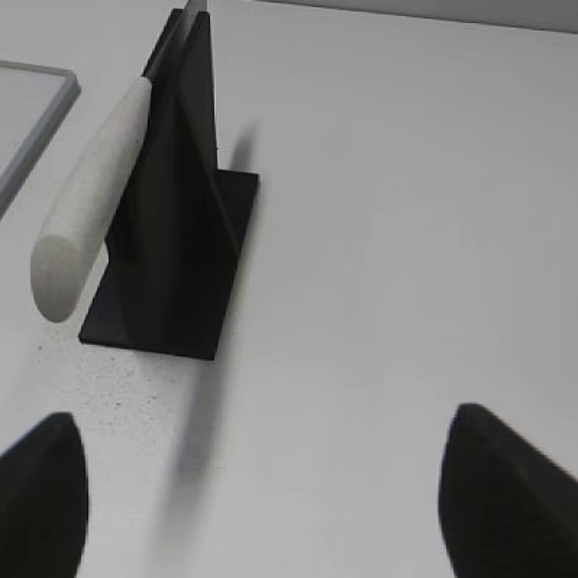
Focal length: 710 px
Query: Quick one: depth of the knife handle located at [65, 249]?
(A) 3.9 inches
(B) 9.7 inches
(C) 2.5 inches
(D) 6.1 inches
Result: (B) 9.7 inches
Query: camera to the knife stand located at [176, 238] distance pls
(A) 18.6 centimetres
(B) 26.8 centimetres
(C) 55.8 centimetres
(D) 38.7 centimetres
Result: (D) 38.7 centimetres
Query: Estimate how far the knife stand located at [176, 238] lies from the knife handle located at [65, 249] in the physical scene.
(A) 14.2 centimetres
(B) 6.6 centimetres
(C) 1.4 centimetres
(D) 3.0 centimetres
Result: (A) 14.2 centimetres
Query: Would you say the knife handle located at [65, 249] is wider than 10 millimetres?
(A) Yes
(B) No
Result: (A) Yes
